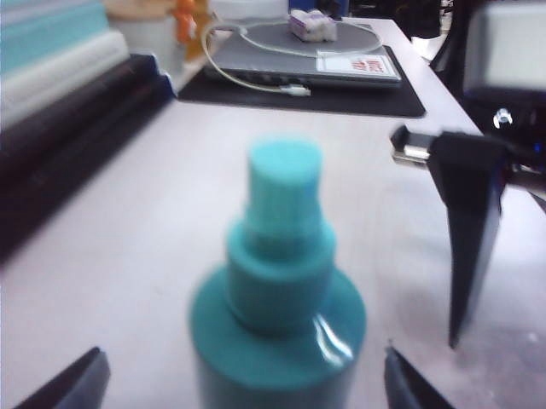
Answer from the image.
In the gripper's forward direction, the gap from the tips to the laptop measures 41.6 centimeters.
